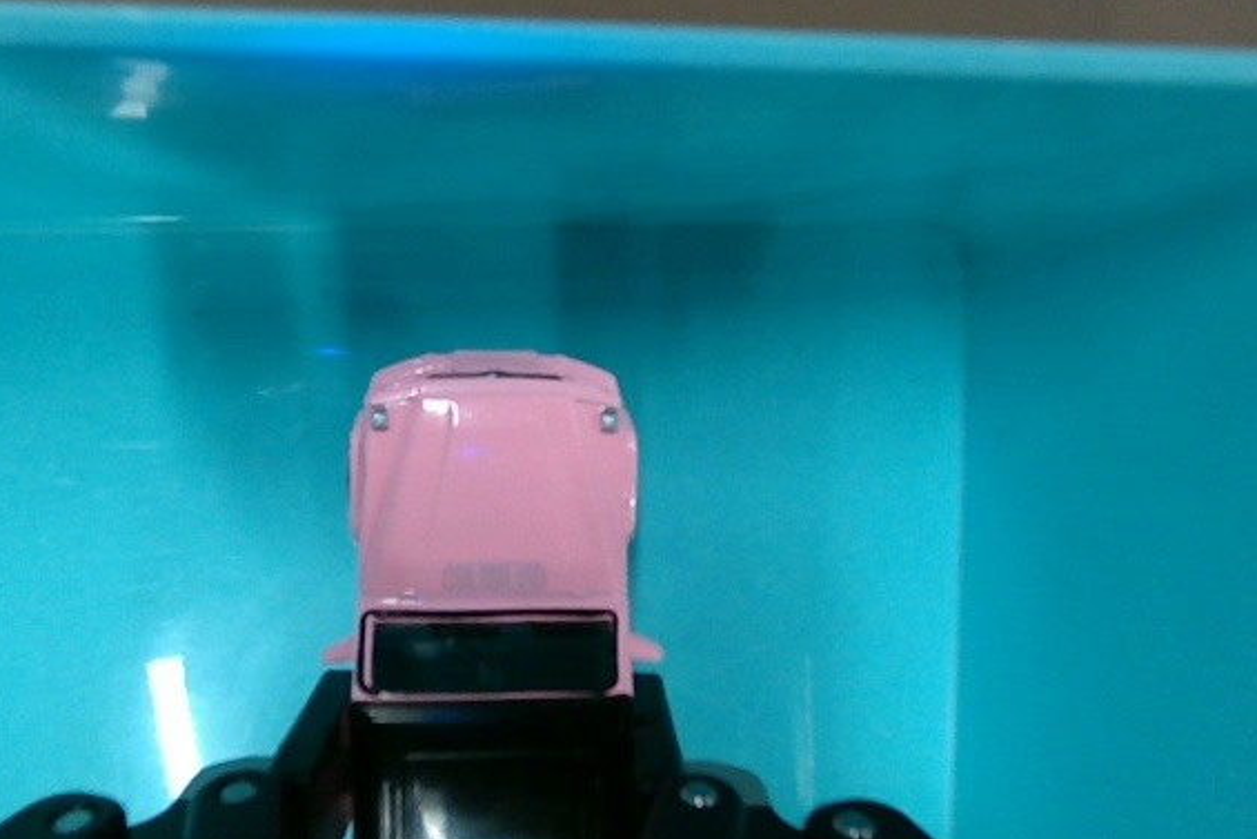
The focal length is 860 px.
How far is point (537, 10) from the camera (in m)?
0.209
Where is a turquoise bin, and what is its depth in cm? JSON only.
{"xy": [915, 297], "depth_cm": 23.4}
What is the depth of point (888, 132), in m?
0.149
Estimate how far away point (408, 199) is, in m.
0.183
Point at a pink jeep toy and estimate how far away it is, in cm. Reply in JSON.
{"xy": [490, 457], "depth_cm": 14.5}
